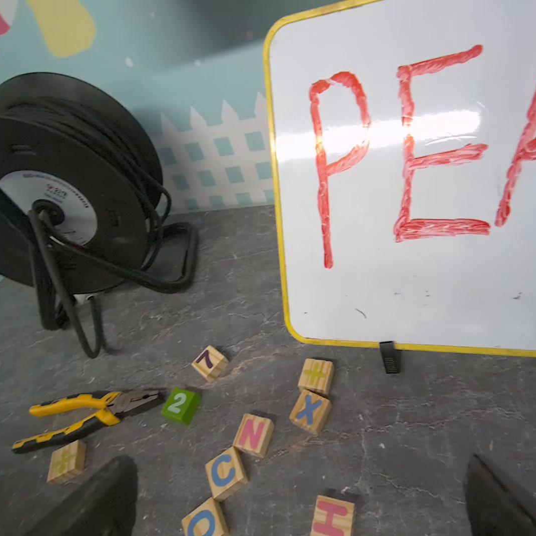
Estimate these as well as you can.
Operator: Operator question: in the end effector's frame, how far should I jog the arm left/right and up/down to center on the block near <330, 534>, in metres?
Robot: right 0.021 metres and down 0.180 metres
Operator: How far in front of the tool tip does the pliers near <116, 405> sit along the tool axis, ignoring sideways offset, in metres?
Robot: 0.223 metres
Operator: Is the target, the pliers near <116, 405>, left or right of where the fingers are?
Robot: left
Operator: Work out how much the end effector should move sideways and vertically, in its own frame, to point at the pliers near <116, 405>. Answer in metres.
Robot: left 0.211 metres and down 0.190 metres
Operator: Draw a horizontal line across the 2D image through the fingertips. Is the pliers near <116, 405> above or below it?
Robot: above
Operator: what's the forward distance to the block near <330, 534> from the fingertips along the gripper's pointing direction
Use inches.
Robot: 3.5 inches
